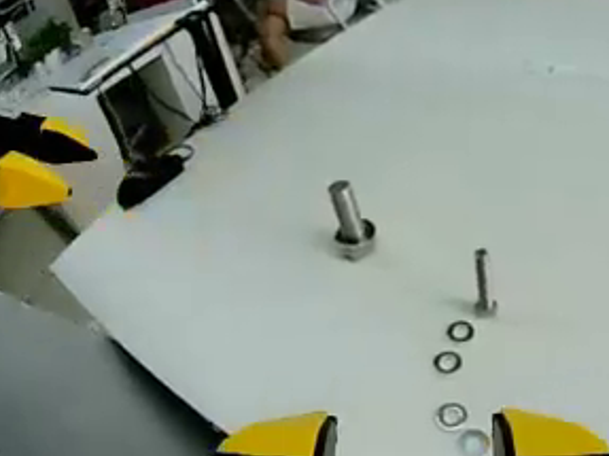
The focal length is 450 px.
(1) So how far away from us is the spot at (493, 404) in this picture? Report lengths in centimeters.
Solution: approx. 24.7 centimetres
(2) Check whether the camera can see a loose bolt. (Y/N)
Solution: Y
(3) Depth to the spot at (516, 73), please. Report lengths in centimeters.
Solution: approx. 56.0 centimetres
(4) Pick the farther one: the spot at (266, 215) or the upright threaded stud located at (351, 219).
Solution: the spot at (266, 215)
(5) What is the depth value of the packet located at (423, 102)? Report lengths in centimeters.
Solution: not in the image
